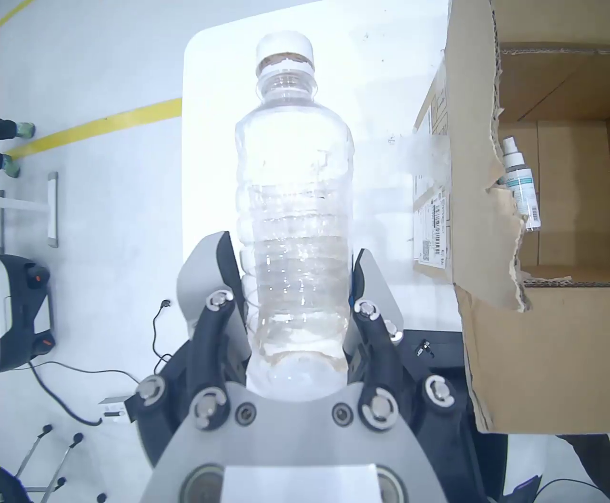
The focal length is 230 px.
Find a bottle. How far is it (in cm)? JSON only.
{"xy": [295, 147], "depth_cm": 9.5}
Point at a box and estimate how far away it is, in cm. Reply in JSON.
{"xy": [526, 70], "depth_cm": 22.2}
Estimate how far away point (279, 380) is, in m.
0.106
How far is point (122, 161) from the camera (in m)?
1.232
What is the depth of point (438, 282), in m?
0.360
